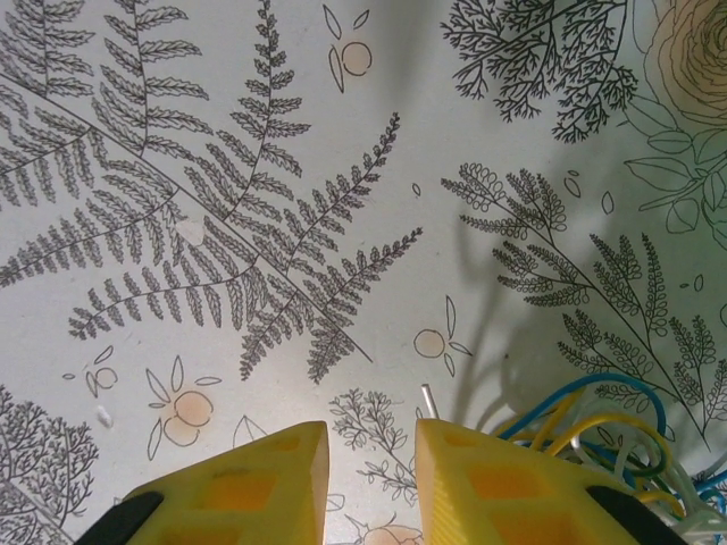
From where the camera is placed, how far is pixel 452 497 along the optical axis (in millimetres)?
62

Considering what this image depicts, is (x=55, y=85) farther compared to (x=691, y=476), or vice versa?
(x=691, y=476)

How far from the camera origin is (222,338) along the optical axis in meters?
0.117

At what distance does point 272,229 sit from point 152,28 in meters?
0.053

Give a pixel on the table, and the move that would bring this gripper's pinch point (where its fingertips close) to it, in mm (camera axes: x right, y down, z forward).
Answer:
(227, 170), offset (-35, -60, 15)

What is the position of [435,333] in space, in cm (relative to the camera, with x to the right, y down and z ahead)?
(1.8, 1.6, 11.8)

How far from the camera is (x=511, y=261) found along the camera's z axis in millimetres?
115

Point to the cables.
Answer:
[593, 419]

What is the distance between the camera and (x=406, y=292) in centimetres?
11.6

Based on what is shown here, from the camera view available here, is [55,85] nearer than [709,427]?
Yes

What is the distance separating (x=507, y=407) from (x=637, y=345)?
0.039 metres

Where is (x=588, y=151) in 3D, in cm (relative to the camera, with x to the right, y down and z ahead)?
(5.5, -3.0, 10.9)

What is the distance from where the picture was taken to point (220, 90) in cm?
10.4

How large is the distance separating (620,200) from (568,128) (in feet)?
0.076

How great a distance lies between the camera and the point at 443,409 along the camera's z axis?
0.123m

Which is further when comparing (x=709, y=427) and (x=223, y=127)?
(x=709, y=427)

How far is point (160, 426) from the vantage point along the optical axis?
0.400ft

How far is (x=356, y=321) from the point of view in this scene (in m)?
0.117

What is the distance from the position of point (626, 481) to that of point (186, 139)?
0.481 ft
